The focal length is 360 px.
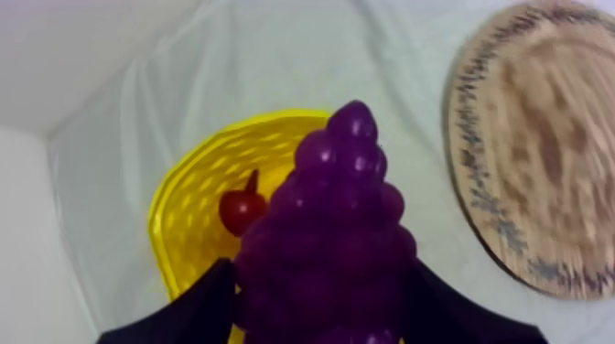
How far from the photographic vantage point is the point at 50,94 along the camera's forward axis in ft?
1.325

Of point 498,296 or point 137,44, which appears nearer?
point 498,296

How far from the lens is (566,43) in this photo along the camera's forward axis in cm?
29.2

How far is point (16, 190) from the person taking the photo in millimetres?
386

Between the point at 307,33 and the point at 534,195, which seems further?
the point at 307,33

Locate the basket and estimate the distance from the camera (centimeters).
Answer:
(183, 197), 28.8 centimeters

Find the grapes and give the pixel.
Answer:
[334,229]

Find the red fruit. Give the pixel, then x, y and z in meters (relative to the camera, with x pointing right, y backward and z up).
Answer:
[242,206], at (-0.059, -0.322, -0.029)

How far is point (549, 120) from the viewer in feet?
0.965

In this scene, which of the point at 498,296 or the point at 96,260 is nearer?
the point at 498,296

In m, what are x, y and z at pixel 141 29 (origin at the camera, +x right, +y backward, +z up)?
(-0.219, -0.403, 0.192)

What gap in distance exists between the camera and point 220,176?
0.311 metres

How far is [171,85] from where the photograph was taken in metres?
0.420

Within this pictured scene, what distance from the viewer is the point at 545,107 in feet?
0.973

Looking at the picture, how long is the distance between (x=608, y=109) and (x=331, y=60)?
0.316 meters

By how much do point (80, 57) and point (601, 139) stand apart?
0.631 metres

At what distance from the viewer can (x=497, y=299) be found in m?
0.294

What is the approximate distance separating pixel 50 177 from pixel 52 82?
0.164 metres

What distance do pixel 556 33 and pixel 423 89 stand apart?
179 millimetres

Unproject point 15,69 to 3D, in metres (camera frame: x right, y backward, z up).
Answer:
(-0.377, -0.326, 0.137)
